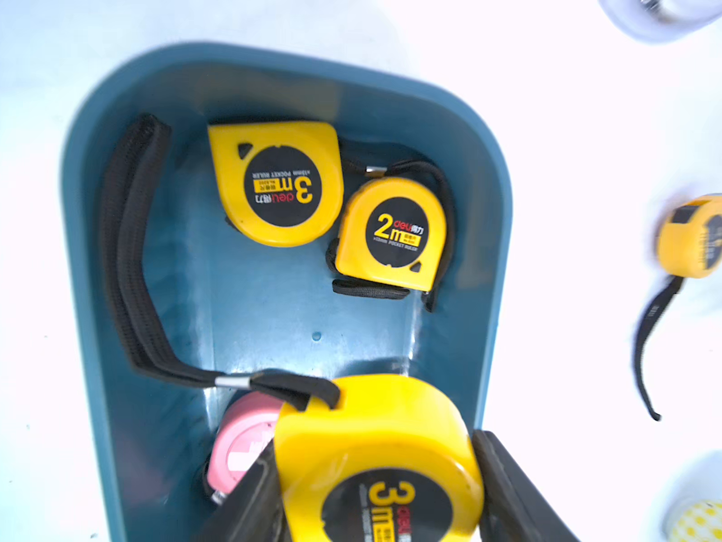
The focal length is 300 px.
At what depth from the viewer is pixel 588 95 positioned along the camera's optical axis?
0.198 m

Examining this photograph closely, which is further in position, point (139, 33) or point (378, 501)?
point (139, 33)

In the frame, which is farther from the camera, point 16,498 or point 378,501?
point 16,498

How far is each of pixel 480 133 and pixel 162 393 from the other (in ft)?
0.600

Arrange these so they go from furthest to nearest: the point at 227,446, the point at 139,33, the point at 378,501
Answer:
the point at 227,446 → the point at 139,33 → the point at 378,501

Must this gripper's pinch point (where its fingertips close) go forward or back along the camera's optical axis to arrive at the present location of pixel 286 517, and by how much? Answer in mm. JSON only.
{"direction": "back", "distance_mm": 19}

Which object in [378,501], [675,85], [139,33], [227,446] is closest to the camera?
[378,501]

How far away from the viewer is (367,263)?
0.160 m

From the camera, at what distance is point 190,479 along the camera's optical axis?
0.589 feet

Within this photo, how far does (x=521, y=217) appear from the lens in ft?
0.681

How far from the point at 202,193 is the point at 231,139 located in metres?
0.039

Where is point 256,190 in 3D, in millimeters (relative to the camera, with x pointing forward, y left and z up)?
(140, 47, 34)

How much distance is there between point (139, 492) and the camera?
0.134m

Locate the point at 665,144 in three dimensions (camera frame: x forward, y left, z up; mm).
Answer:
(221, -233, 90)

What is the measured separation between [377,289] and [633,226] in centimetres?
22.0

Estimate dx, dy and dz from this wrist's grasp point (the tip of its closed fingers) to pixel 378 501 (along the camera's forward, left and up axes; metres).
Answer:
(-0.021, 0.000, -0.002)

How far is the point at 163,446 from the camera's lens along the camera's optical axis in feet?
0.503

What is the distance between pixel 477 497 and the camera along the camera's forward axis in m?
0.072

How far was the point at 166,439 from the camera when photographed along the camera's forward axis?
157 millimetres

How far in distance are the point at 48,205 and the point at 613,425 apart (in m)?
0.446

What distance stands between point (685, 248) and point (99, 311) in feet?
1.179

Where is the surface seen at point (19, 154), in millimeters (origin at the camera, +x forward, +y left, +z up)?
(143, 153, 49)

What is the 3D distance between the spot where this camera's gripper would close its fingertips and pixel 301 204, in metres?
0.099

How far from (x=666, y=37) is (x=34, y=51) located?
352mm

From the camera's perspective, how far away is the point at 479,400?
0.502 feet

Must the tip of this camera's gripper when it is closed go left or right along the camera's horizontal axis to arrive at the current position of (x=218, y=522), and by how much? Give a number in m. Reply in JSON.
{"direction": "left", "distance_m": 0.031}

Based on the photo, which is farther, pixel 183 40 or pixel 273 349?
pixel 273 349
